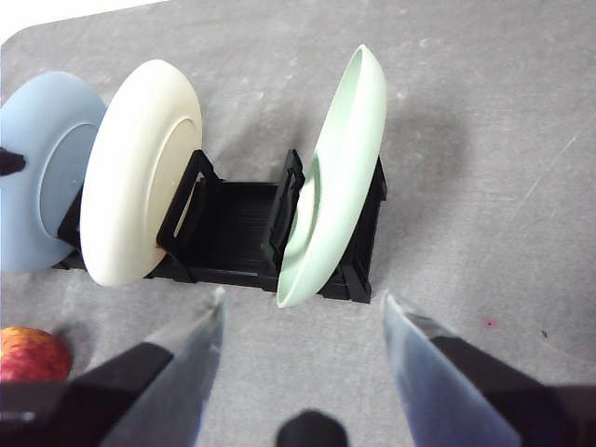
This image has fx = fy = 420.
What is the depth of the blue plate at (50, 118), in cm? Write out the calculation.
Real size ≈ 18.7 cm
Opposite edges: (52, 72), (52, 264)
Size in the image = 264 - 72 = 192 px
Distance from the camera = focal length × real size / size in the image = 420 × 18.7 / 192 = 40.9 cm
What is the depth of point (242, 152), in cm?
49.7
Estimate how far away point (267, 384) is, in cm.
34.6
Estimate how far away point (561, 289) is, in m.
0.319
